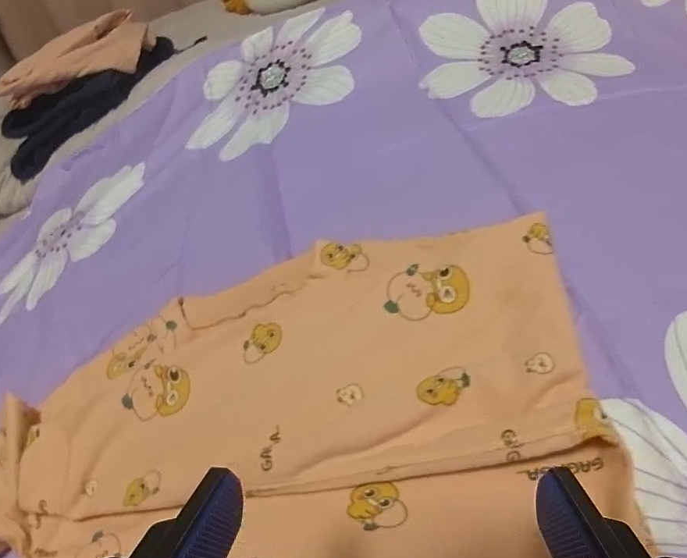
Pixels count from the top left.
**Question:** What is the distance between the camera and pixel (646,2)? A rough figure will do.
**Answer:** 44 centimeters.

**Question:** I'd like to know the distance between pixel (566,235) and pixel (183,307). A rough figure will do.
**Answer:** 27 centimeters.

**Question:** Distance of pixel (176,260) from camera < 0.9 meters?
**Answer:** Yes.

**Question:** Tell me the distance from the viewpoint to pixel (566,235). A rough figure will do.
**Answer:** 27 centimeters.

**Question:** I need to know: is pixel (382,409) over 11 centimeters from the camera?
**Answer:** Yes.

